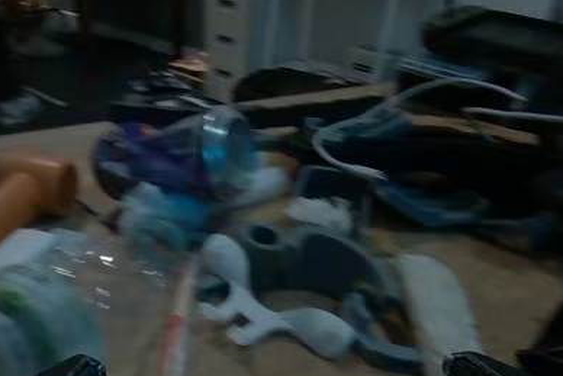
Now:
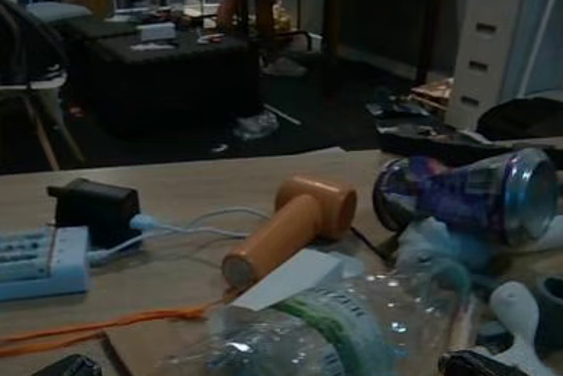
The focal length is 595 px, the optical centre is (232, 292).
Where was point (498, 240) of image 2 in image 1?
[207, 196]
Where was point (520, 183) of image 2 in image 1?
[215, 140]
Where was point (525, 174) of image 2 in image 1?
[220, 131]
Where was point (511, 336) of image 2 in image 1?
[228, 285]
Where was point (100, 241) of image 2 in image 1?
out of view
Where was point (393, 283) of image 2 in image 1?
[114, 252]
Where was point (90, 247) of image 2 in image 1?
out of view
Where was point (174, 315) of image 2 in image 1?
out of view
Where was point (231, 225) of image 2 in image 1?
out of view
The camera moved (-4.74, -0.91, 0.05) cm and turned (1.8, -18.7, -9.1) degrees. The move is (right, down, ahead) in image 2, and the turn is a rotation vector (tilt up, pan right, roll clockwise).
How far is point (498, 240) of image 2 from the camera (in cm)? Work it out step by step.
Same point in image 1: (207, 196)
Lens distortion: small
With the camera's turn undone = (207, 196) rotated by (-1.8, 18.7, 9.1) degrees = (420, 224)
Disparity in x = 420 - 498 = -78 px
Pixels from centre = 420 - 232 = 188 px
Depth = (focal length · move right - pixels from centre · move ahead) / disparity = (595 · (-4.74) - 188 · 0.05) / (-78) = (-2820.3 - 9.4) / (-78) = -2829.7 / (-78) = 36.3 cm
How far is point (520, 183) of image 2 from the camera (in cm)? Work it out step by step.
Same point in image 1: (215, 140)
Lens distortion: small
With the camera's turn undone = (215, 140) rotated by (-1.8, 18.7, 9.1) degrees = (438, 168)
Disparity in x = 438 - 520 = -82 px
Pixels from centre = 438 - 232 = 206 px
Depth = (focal length · move right - pixels from centre · move ahead) / disparity = (595 · (-4.74) - 206 · 0.05) / (-82) = (-2820.3 - 10.3) / (-82) = -2830.6 / (-82) = 34.5 cm
